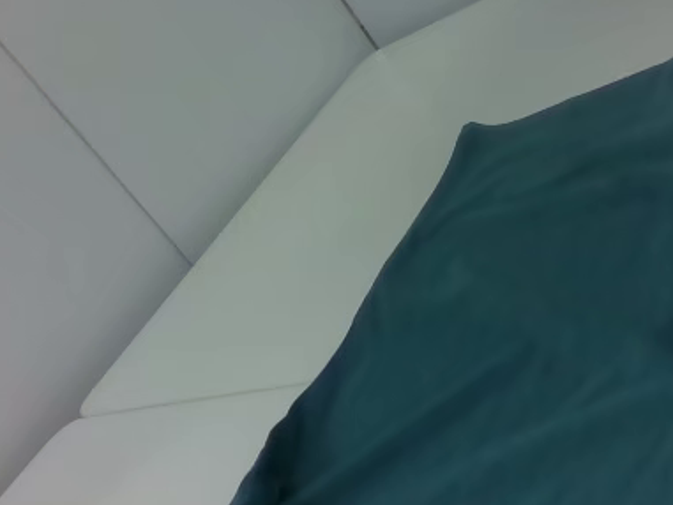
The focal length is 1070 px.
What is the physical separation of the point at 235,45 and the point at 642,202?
671mm

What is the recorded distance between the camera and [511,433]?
0.53m

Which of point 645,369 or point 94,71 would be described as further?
point 94,71

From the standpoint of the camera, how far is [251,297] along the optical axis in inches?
36.09

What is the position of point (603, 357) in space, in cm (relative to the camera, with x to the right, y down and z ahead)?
(13.0, 5.1, 53.1)

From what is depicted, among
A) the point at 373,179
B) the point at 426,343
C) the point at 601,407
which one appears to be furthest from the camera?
the point at 373,179

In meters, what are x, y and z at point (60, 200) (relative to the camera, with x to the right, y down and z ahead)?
(-0.271, -0.051, 1.045)

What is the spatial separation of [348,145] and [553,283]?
1.634ft

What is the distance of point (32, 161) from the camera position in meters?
1.03

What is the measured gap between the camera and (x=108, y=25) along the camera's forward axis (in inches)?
43.01

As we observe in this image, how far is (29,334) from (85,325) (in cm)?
5.8

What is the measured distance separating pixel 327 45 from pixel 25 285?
477 millimetres

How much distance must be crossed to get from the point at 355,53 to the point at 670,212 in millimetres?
758

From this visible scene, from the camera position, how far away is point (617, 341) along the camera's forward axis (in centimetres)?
53.4

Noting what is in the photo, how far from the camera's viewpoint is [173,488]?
28.69 inches

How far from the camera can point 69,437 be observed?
939mm

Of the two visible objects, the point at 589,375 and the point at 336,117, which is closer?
the point at 589,375

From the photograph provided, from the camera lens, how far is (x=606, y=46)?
0.84 meters

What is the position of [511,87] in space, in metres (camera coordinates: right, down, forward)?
(0.147, -0.139, 0.905)

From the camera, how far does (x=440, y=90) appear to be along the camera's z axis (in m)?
1.02

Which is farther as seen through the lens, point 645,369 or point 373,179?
point 373,179

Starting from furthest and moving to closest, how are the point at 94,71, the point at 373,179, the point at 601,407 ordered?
the point at 94,71 → the point at 373,179 → the point at 601,407

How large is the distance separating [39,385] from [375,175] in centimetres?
37.7
